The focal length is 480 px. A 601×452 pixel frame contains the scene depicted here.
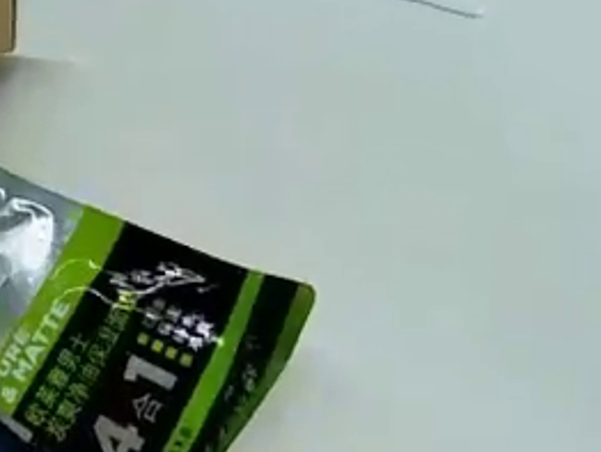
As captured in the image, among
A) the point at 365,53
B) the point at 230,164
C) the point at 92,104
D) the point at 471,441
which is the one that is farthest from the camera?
the point at 365,53

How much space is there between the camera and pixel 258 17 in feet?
0.794

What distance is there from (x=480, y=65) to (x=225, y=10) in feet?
0.453

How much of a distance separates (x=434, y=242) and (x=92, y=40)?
204mm

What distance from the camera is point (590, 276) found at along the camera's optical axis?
0.161 m

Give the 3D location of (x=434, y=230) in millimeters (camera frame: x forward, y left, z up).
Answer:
(169, -48, -1)

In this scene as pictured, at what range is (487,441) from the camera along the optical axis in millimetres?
128

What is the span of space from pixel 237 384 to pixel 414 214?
8.8 centimetres

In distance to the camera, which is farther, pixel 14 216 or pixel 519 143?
pixel 519 143

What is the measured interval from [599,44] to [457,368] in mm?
241

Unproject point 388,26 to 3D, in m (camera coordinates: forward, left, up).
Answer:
(0.240, -0.050, 0.105)

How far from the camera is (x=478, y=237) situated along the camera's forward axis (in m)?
0.168

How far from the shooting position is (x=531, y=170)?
18.7 centimetres

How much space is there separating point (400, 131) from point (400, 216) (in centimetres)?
4.3

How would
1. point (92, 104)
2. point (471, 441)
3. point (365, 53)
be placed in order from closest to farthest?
point (471, 441)
point (92, 104)
point (365, 53)

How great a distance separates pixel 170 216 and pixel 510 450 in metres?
0.140

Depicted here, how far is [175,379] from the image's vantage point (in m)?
0.129

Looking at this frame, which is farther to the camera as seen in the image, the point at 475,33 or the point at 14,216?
the point at 475,33

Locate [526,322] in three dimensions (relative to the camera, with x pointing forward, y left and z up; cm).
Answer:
(15.0, -7.8, -3.1)

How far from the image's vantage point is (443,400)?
0.136 m

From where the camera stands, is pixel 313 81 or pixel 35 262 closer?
pixel 35 262

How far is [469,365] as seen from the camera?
142 millimetres

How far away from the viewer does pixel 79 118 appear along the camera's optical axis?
19.9 cm
